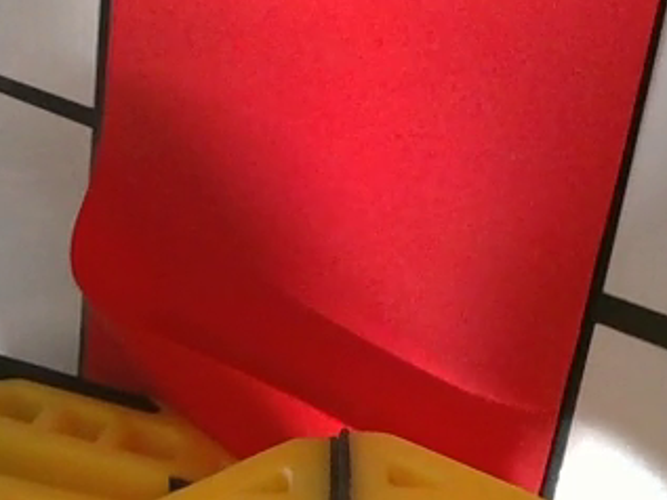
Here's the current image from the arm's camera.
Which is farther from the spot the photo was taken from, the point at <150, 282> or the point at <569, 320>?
point at <150, 282>
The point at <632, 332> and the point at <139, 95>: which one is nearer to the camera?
point at <632, 332>
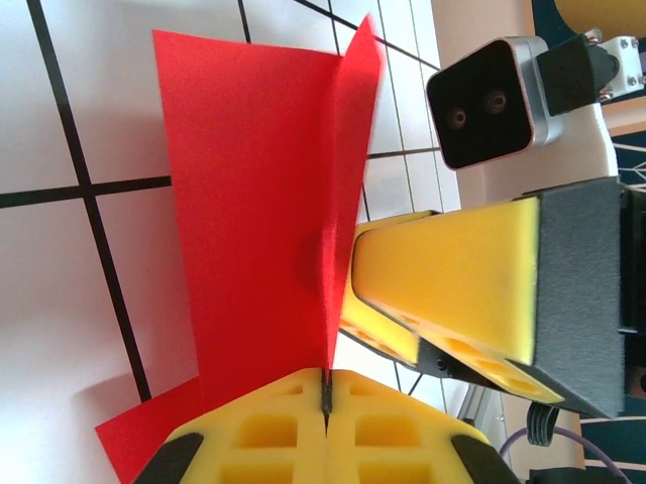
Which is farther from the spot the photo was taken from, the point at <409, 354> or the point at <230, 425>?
point at <409, 354>
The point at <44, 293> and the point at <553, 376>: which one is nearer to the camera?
point at <553, 376>
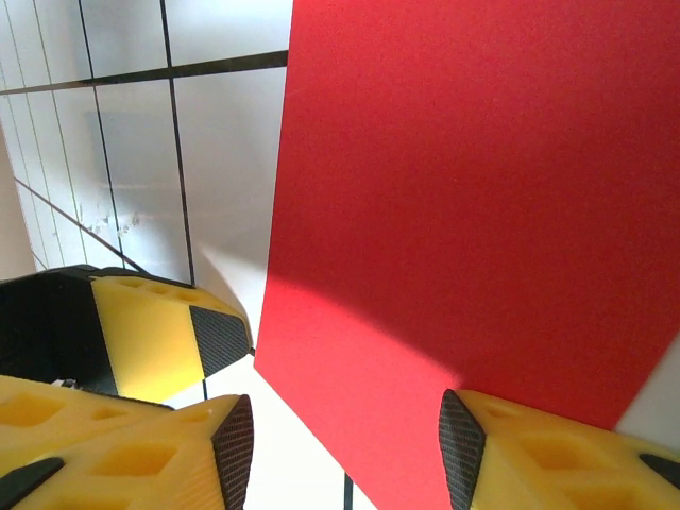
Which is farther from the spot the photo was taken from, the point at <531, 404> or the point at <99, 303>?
point at <99, 303>
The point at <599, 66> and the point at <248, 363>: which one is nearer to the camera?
point at <599, 66>
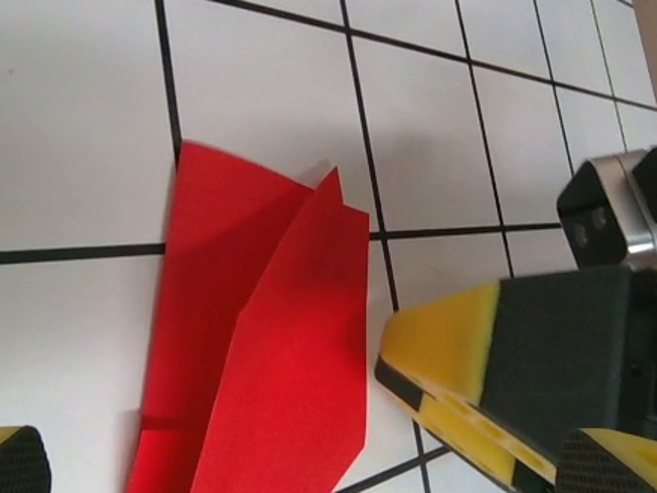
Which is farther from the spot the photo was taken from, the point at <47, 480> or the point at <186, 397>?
point at <186, 397>
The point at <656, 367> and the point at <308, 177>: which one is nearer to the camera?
point at <656, 367>
